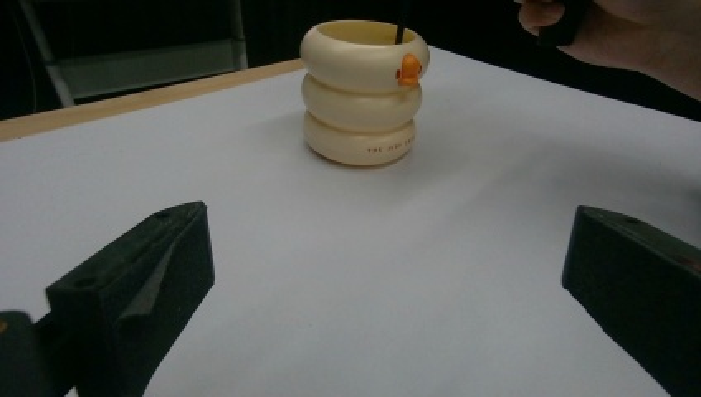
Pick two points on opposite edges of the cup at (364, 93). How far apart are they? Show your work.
Real size ~ 9.5 cm
Edges: (303, 93), (420, 93)
Size in the image = 420 - 303 = 117 px
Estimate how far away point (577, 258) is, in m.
0.086
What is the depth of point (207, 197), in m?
0.265
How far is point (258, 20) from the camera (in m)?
2.033
